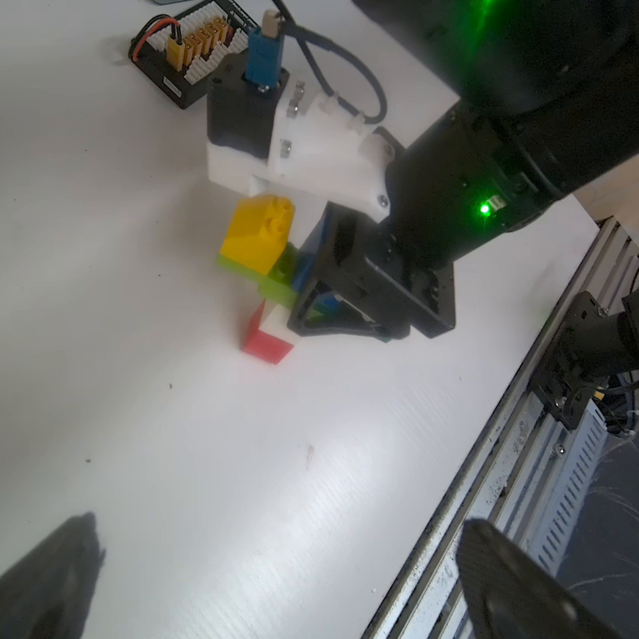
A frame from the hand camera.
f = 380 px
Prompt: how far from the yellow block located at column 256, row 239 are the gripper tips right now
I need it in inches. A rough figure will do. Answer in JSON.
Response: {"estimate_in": 6}

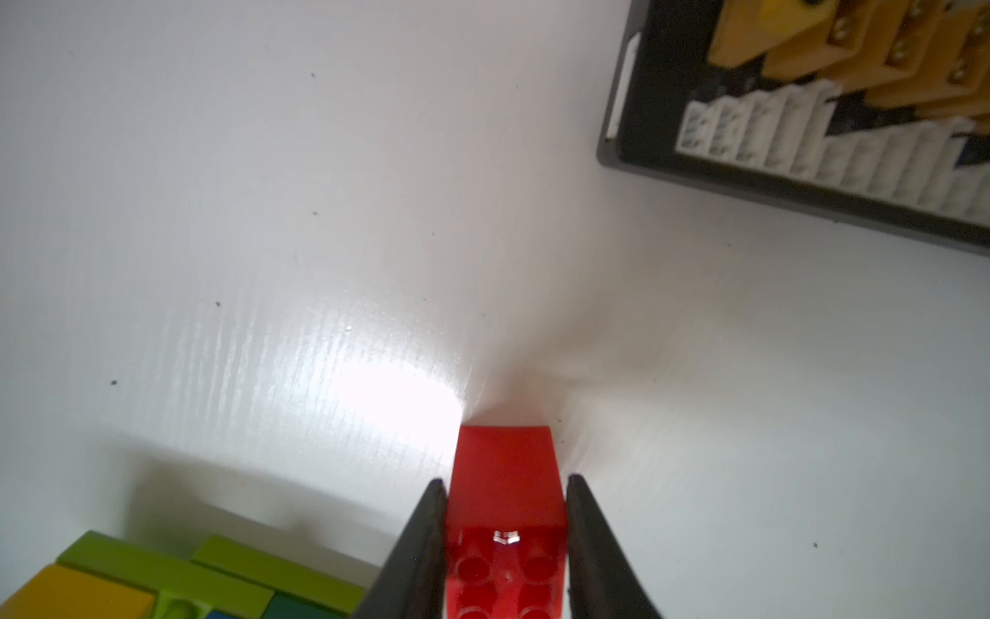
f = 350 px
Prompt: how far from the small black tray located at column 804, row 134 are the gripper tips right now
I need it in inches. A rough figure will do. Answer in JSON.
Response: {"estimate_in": 4}

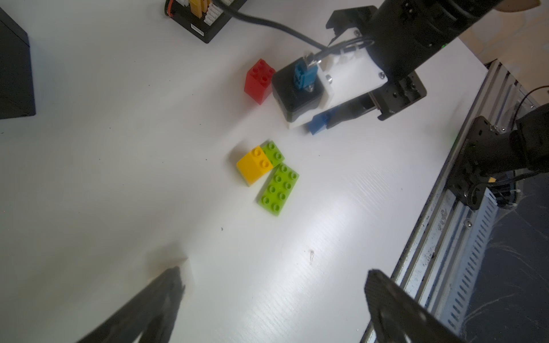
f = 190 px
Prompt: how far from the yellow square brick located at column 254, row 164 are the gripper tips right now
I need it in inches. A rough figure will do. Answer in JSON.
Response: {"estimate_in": 6}

